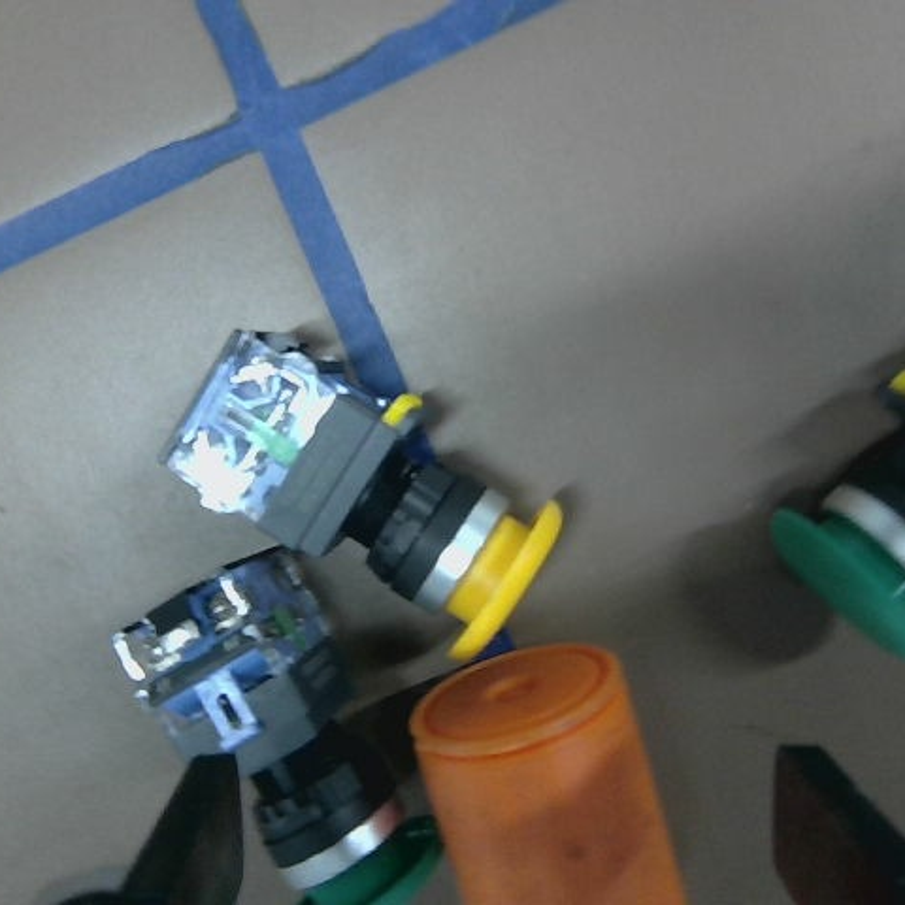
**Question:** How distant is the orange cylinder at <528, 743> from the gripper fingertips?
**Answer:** 0.7 centimetres

